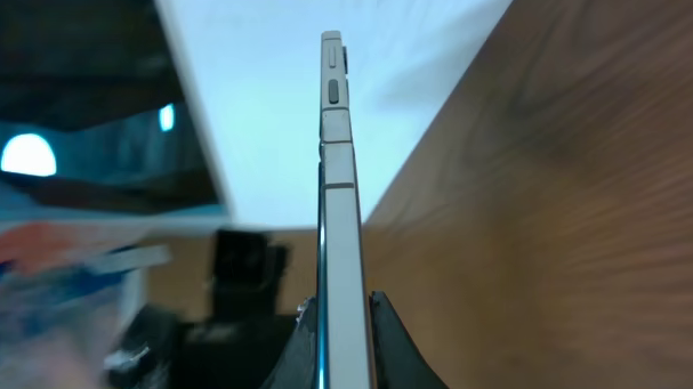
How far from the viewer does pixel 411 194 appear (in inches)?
26.99

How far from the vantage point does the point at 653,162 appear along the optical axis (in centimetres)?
25.3

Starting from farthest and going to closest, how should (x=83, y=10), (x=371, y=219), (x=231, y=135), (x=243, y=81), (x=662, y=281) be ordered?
(x=83, y=10) > (x=371, y=219) > (x=231, y=135) > (x=243, y=81) > (x=662, y=281)

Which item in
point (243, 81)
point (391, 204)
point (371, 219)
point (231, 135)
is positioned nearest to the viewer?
point (243, 81)

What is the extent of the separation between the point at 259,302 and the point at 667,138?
0.295 meters

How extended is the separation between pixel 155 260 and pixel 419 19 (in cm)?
82.5

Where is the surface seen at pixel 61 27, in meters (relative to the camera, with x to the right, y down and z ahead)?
(-0.842, -0.492, 1.052)

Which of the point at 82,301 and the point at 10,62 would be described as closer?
the point at 82,301

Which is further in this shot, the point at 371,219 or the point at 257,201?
the point at 371,219

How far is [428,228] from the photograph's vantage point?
2.012ft

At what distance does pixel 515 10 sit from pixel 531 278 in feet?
0.914

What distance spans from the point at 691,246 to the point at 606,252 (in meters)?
0.059

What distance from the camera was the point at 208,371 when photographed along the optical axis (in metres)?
0.234

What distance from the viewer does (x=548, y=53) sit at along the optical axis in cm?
34.3

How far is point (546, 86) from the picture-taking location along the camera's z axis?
1.140ft

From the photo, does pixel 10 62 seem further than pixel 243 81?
Yes

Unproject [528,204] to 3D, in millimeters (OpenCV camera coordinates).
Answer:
(183, 10, 378)

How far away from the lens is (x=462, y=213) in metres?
0.503

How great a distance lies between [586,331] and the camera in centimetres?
30.9

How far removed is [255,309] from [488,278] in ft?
0.986

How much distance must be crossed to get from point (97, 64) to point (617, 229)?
1.285m

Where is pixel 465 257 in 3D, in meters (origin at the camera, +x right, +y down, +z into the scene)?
(0.158, 0.084, 0.499)

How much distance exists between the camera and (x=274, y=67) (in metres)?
0.465
